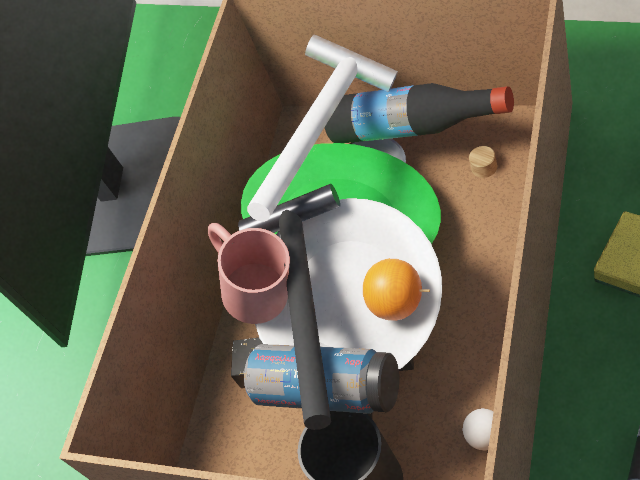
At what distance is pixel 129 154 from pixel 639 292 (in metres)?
0.721

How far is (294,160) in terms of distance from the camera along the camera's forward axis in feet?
3.390

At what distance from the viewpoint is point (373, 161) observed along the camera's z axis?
1.223 meters

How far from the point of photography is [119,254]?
4.316ft

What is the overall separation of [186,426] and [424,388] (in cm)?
28.0

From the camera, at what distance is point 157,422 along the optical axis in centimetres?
107.5

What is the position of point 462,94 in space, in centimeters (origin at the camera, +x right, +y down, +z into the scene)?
(16.5, -16.9, 113.9)

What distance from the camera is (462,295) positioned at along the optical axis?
1139 mm

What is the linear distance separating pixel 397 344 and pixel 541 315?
6.39 inches

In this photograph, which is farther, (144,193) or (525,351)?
(144,193)

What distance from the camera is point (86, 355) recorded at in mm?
1242

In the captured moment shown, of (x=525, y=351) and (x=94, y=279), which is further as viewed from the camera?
(x=94, y=279)

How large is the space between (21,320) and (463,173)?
61.0cm

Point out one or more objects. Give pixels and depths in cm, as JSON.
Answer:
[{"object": "mug", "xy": [251, 270], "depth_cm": 106.2}, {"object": "cylinder", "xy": [483, 161], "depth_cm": 120.0}]

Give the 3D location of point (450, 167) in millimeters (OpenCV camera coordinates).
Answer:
(165, -91, 1240)

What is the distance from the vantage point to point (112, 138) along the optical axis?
1.422 m

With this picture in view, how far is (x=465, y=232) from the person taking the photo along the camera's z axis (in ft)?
3.880

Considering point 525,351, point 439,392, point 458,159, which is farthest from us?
point 458,159
